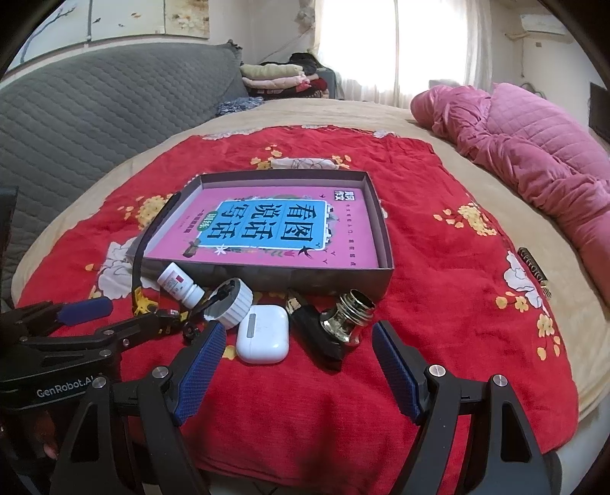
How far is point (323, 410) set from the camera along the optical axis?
145 millimetres

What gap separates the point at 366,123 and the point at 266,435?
1006mm

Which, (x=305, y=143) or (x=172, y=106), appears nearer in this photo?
(x=305, y=143)

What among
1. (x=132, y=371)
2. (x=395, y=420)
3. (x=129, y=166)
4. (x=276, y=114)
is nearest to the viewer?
(x=395, y=420)

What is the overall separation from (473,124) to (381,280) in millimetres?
836

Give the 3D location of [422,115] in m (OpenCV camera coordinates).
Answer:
(0.555, -0.665, 0.820)

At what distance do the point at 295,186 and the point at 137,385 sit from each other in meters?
0.366

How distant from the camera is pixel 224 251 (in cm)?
26.9

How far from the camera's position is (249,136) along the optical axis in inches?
24.44

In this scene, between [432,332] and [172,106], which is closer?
[432,332]

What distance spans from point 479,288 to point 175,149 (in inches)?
32.30

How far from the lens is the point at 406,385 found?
0.070 meters

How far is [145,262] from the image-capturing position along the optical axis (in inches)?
8.97

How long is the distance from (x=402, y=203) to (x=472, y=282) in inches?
7.08

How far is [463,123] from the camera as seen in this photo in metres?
0.588

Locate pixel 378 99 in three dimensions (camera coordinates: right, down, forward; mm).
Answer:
(896, -1887, 2164)

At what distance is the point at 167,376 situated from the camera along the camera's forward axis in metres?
0.067

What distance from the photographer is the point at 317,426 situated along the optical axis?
136 millimetres

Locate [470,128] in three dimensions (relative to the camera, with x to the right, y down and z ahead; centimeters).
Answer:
(59.7, -46.7, 57.1)

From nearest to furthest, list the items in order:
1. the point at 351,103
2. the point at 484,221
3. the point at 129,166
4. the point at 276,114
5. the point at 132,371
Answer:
the point at 132,371, the point at 484,221, the point at 129,166, the point at 276,114, the point at 351,103

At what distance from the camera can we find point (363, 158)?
496 mm

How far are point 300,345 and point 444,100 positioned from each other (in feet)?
3.428

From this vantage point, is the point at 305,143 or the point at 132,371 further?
the point at 305,143
